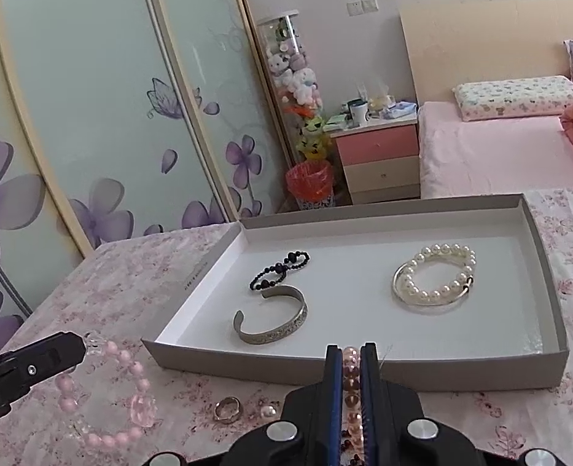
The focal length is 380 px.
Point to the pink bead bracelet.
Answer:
(110, 403)

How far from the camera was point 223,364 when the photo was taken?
27.3 cm

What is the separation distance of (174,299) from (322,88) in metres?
2.126

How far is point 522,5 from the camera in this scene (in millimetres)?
1517

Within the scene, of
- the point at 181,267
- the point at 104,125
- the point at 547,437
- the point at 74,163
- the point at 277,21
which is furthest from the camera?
the point at 277,21

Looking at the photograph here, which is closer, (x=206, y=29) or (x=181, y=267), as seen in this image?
(x=181, y=267)

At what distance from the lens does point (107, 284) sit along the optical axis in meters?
0.529

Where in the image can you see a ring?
(228, 407)

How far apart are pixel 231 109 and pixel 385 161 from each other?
87.1cm

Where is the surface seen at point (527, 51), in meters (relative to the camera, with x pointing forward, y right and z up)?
(1.619, 1.280, 1.052)

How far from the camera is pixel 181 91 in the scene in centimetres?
156.3

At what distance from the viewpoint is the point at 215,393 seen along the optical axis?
276 millimetres

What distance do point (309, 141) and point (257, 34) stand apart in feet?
2.526

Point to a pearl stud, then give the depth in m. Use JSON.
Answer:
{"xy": [268, 410], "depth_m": 0.235}

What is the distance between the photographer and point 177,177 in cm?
153.2

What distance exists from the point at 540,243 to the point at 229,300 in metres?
0.295

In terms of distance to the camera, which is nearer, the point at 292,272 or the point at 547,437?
the point at 547,437

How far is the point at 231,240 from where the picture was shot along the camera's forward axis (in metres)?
0.449

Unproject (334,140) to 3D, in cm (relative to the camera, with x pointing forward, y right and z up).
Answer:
(211.6, 26.3, 53.0)

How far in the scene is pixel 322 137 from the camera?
2.155 m
